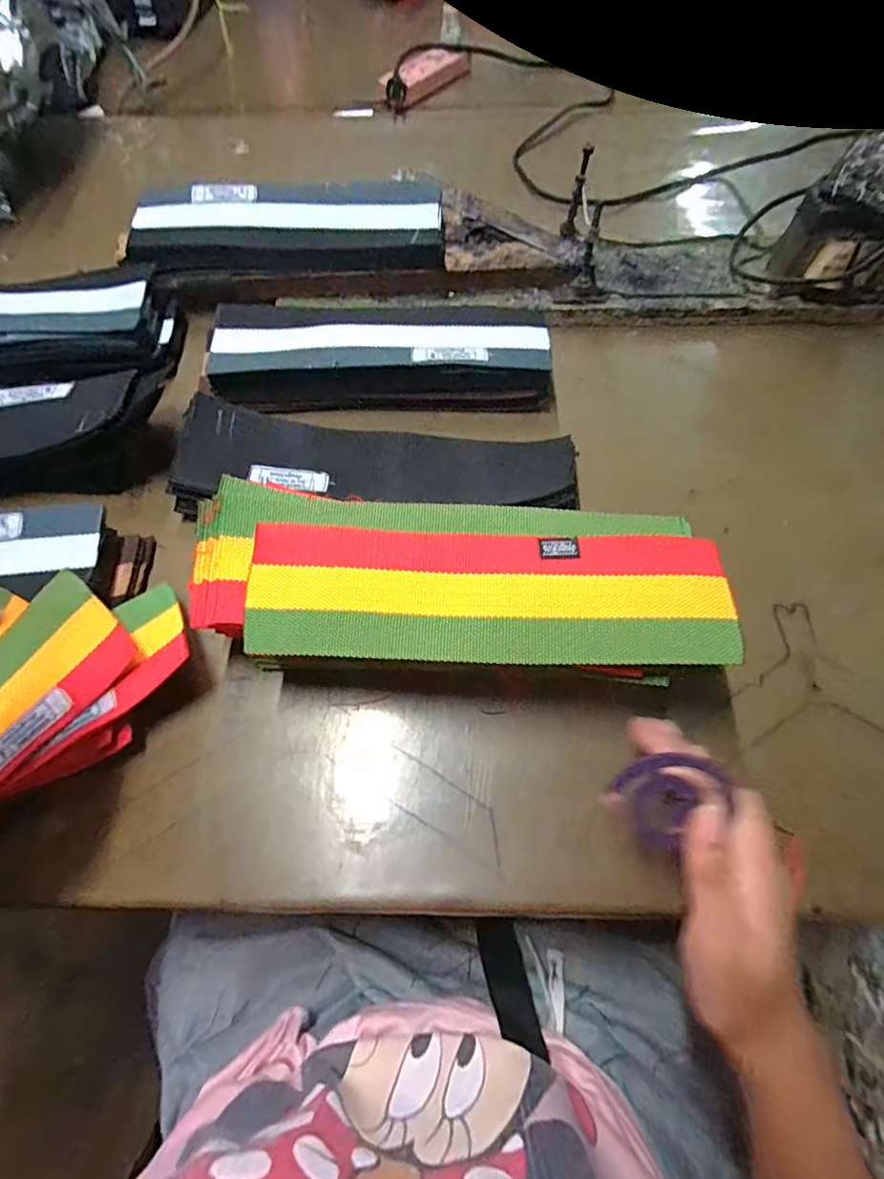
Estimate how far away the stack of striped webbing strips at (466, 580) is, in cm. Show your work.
Edge pixels: (191, 566), (738, 618)
Real span ≈ 32.1 cm
Apparent span = √((738 - 191)² + (618 - 566)²) = 549 px
Focal length ≈ 530 px
Distance = focal length × real span / apparent span = 530 × 32.1 / 549 = 31.0 cm
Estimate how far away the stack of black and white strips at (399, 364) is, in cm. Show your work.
Edge pixels: (206, 358), (551, 358)
Real span ≈ 29.2 cm
Apparent span = 551 - 206 = 345 px
Distance = focal length × real span / apparent span = 530 × 29.2 / 345 = 44.9 cm
